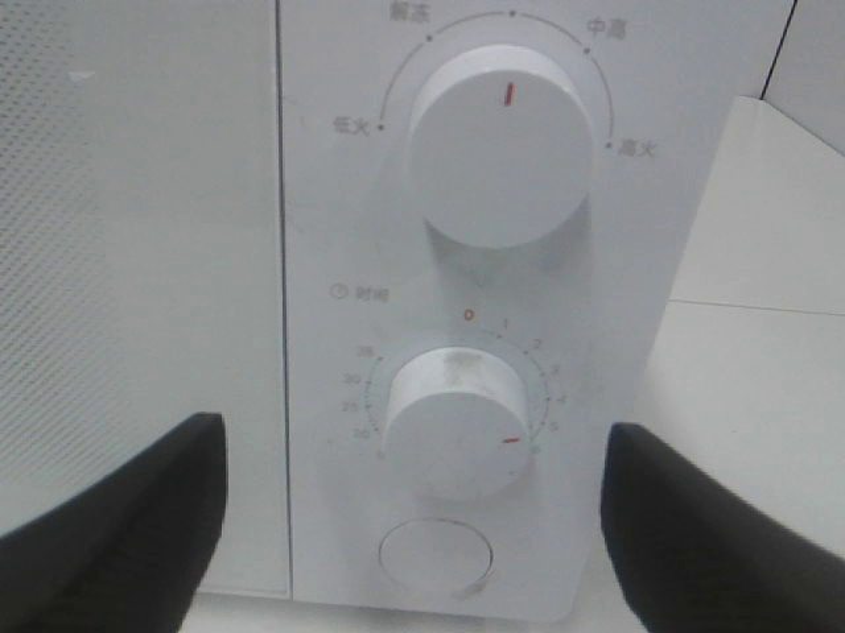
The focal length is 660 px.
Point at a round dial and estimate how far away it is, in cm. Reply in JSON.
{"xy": [456, 442], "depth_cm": 16.1}
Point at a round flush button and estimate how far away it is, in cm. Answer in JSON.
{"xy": [429, 554], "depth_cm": 20.5}
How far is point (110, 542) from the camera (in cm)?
7.4
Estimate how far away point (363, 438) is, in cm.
18.3
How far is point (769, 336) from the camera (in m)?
0.417
